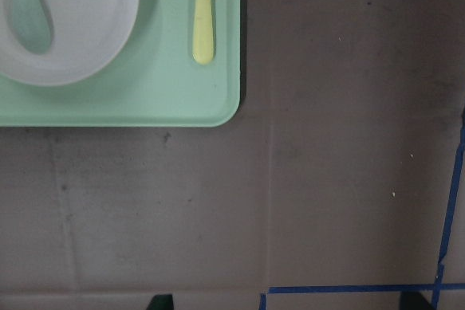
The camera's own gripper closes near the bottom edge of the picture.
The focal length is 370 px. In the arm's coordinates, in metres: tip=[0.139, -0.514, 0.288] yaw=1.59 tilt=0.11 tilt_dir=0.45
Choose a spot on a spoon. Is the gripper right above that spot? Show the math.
Spoon: at (29, 20)
Spot straight below the gripper: (257, 168)
Offset right in the picture ≈ -0.234 m
Offset up in the picture ≈ 0.170 m
Picture right, in the arm's axes = (cos(yaw), sin(yaw)) = (cos(1.59), sin(1.59)) = (-0.019, 1.000)
Picture up, in the arm's axes = (-sin(yaw), cos(yaw)) = (-1.000, -0.019)
Move = offset right * picture right + offset up * picture up = -0.234 * (-0.019, 1.000) + 0.170 * (-1.000, -0.019) = (-0.166, -0.237) m
Target = tip + move = (0.139, -0.514) + (-0.166, -0.237) = (-0.027, -0.751) m
Distance to move = sqrt((-0.166)^2 + (-0.237)^2) = 0.289 m
Lined up (within 0.02 m)? 0.289 >= 0.02, so no
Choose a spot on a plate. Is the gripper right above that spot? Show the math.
Plate: at (92, 9)
Spot straight below the gripper: (257, 168)
Offset right in the picture ≈ -0.167 m
Offset up in the picture ≈ 0.179 m
Picture right, in the arm's axes = (cos(yaw), sin(yaw)) = (cos(1.59), sin(1.59)) = (-0.019, 1.000)
Picture up, in the arm's axes = (-sin(yaw), cos(yaw)) = (-1.000, -0.019)
Move = offset right * picture right + offset up * picture up = -0.167 * (-0.019, 1.000) + 0.179 * (-1.000, -0.019) = (-0.176, -0.170) m
Target = tip + move = (0.139, -0.514) + (-0.176, -0.170) = (-0.037, -0.684) m
Distance to move = sqrt((-0.176)^2 + (-0.170)^2) = 0.245 m
Lined up (within 0.02 m)? 0.245 >= 0.02, so no
